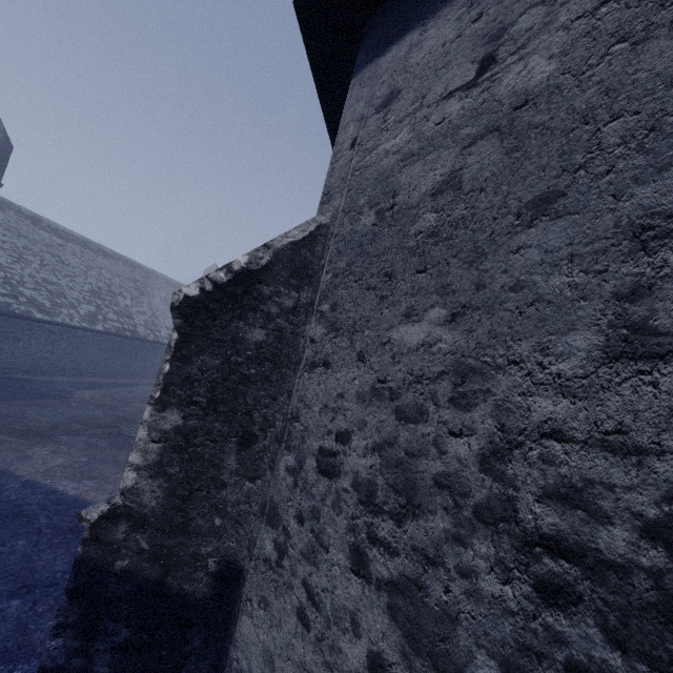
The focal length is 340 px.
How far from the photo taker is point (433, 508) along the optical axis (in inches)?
64.4

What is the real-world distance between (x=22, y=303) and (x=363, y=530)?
21.3 meters

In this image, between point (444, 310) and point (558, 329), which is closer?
point (558, 329)

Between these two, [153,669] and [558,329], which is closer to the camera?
[558,329]

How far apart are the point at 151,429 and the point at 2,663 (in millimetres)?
3417

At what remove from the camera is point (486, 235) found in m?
1.79

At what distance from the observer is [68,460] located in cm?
860

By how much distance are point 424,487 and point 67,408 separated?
620 inches

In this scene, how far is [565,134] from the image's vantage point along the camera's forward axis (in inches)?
63.2

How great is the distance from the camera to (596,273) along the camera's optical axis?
1361mm

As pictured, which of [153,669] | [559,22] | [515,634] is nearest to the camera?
[515,634]

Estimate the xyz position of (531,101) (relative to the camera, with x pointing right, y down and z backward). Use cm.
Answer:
(104, -125, -179)

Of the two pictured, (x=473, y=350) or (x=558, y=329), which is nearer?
(x=558, y=329)

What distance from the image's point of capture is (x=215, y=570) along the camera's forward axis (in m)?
2.72

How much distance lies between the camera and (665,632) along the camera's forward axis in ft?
3.28

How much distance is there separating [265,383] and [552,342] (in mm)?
2144

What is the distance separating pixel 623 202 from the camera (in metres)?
1.35

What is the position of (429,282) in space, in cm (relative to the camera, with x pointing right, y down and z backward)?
(55, -32, -201)

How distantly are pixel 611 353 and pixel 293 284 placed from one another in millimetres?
2279

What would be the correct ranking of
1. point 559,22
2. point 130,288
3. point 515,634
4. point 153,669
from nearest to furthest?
point 515,634 → point 559,22 → point 153,669 → point 130,288

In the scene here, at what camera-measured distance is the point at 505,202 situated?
1.76 metres

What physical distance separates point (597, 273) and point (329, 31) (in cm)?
393

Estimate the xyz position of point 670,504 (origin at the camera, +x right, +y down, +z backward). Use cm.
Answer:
(105, 53, -105)
